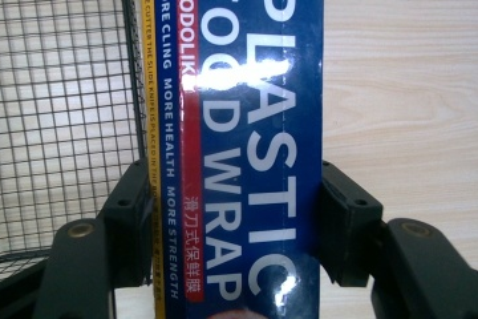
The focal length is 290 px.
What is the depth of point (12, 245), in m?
0.255
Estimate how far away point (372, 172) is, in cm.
28.2
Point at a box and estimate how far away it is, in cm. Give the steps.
Position in the image: (233, 51)
Edge pixels: (150, 159), (320, 159)
Apparent size = 320 - 150 = 170 px
Real size ≈ 4.7 cm
Depth = focal length * real size / apparent size = 290 * 4.7 / 170 = 8.0 cm
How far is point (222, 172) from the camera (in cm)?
7.6
